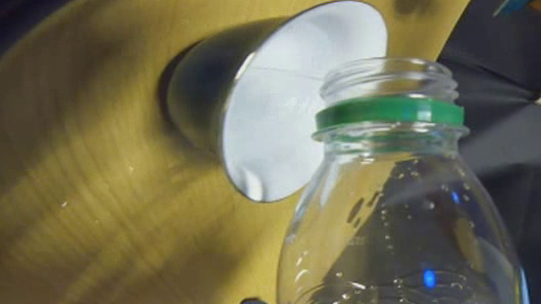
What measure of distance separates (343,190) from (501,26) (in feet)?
2.226

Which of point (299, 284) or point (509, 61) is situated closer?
point (299, 284)

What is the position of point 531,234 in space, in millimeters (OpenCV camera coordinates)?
(339, 112, 313)

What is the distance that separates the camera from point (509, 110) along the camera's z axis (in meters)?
0.414

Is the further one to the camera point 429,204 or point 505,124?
point 505,124

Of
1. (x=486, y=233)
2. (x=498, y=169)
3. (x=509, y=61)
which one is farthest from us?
(x=509, y=61)

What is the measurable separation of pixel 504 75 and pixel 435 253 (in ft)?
1.829

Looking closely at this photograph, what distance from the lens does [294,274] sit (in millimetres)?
73

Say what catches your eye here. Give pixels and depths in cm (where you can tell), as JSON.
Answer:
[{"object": "bottle", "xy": [402, 270], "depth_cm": 5.7}, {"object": "teacup", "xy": [277, 101]}]

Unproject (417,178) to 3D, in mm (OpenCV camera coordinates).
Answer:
(32, 6, 66)

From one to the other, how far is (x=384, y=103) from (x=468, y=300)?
5.3cm

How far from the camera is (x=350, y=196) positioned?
0.070m

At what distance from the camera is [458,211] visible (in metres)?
0.060

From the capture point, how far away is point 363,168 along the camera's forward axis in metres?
0.072

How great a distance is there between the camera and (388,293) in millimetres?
57

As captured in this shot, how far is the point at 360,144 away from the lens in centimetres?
7.4

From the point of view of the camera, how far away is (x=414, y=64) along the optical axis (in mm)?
71
